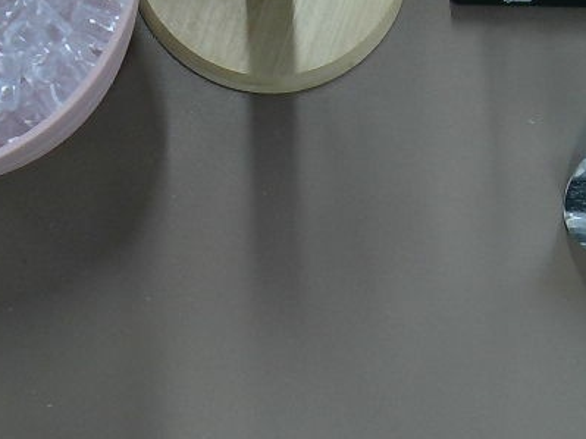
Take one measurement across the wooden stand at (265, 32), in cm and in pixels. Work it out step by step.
Real span ~ 12.5 cm
Edges: (153, 32), (386, 32)
Span in pixels = 386 - 153 = 233 px
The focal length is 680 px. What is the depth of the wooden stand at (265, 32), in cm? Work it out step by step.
Distance = focal length * real span / span in pixels = 680 * 12.5 / 233 = 36.5 cm
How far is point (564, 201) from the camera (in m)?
0.370
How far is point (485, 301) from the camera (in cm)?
36.9
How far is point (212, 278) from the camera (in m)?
0.364
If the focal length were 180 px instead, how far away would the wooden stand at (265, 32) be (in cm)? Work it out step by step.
Distance = focal length * real span / span in pixels = 180 * 12.5 / 233 = 9.7 cm
